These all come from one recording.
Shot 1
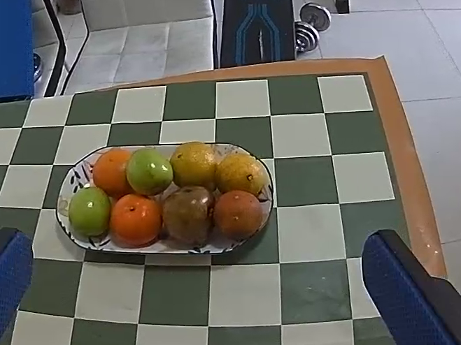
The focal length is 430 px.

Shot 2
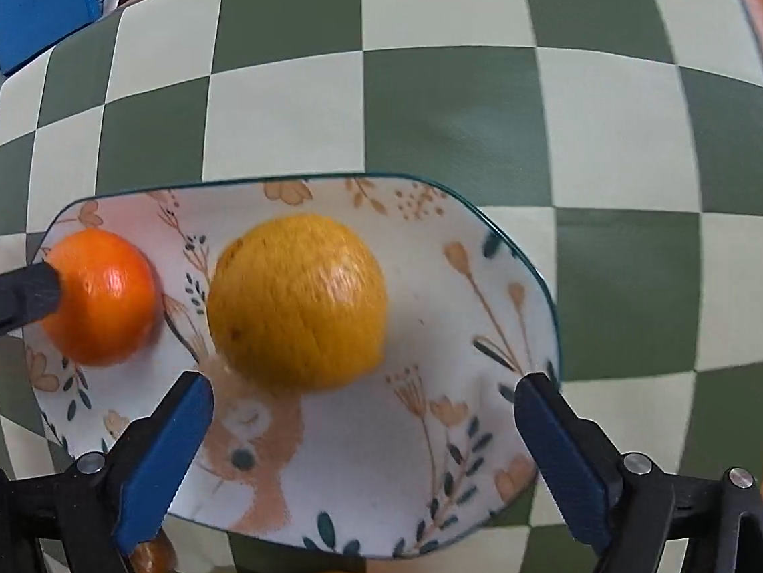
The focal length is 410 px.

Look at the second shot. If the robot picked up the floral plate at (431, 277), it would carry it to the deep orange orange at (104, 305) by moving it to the left in the frame.
